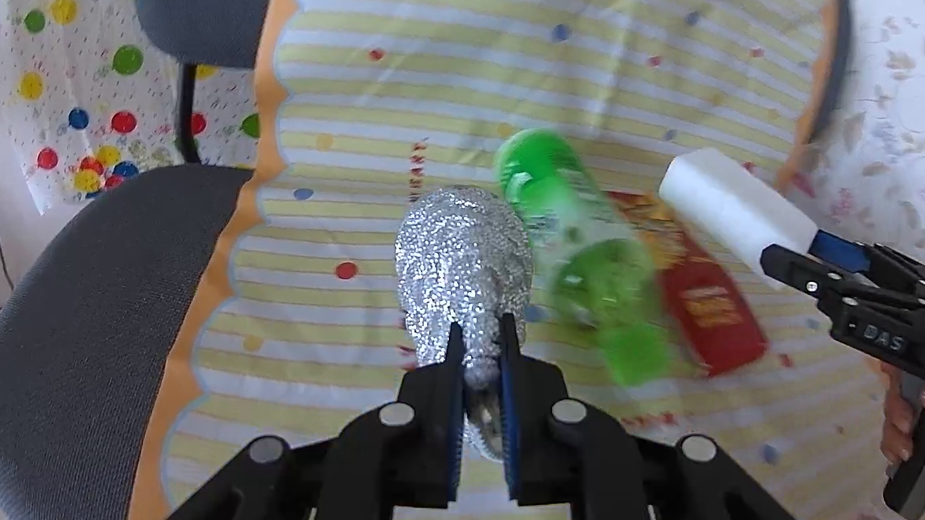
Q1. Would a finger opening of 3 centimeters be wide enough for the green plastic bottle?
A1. no

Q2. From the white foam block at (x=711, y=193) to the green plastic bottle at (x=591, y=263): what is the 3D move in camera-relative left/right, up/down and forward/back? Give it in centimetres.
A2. left by 7.8 centimeters, down by 4.0 centimeters, back by 0.2 centimeters

